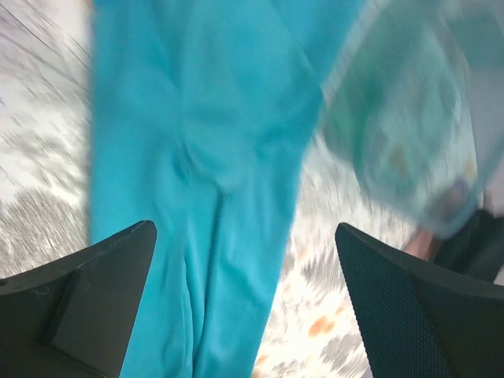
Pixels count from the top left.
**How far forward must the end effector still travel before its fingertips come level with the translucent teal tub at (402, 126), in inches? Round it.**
About 12 inches along the axis.

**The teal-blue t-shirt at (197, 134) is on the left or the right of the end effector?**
Should be left.

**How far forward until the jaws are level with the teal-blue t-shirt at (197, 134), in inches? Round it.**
Around 5 inches forward.

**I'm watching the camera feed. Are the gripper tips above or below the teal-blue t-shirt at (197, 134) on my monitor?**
In the image, the gripper tips are below the teal-blue t-shirt at (197, 134).

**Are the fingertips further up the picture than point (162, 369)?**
Yes.

